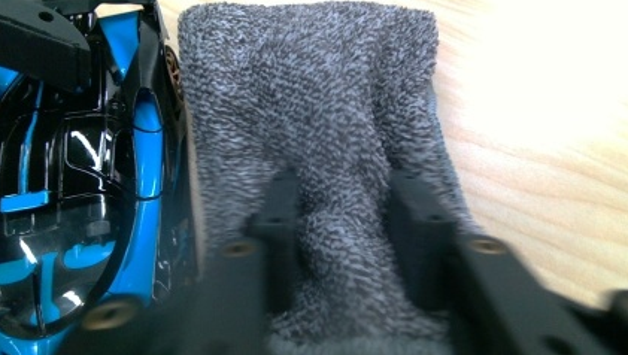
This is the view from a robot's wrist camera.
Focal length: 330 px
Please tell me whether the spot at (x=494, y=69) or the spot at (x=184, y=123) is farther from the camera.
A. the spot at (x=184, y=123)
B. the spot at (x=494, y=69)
B.
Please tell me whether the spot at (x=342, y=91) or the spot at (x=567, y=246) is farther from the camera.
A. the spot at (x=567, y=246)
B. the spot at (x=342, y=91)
A.
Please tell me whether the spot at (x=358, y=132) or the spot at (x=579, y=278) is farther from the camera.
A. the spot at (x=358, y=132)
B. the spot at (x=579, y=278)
B.
